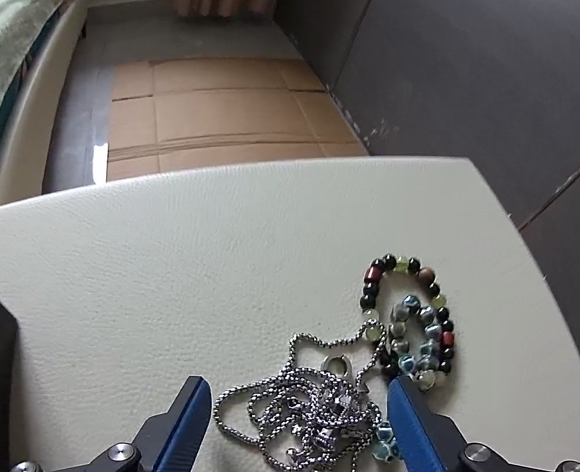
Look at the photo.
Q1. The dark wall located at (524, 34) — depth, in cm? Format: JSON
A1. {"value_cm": 46}

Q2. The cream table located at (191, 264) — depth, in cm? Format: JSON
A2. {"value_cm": 16}

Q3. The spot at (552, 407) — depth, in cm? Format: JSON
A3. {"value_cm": 15}

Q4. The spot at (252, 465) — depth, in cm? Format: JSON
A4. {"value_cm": 11}

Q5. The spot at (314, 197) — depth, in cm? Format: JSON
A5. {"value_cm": 20}

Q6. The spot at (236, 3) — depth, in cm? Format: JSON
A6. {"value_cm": 124}

